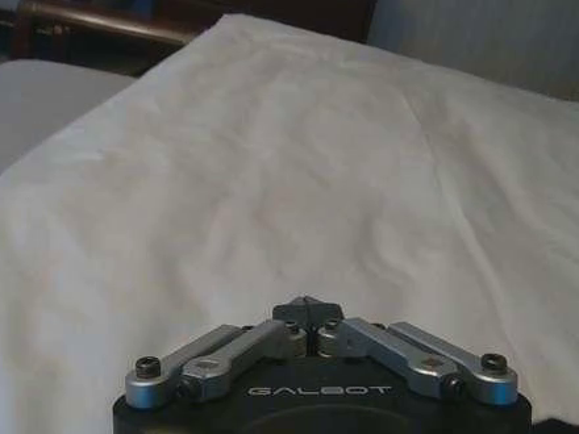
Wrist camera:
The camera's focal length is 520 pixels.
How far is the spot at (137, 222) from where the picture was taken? about 36.2 cm
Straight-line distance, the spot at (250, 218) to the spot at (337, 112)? about 34.5 cm
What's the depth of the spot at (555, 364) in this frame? about 32.3 cm
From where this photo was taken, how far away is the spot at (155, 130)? about 54.7 cm
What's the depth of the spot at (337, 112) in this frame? about 70.6 cm
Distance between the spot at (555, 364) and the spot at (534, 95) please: about 116.1 cm
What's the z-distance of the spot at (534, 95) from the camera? about 131.3 cm
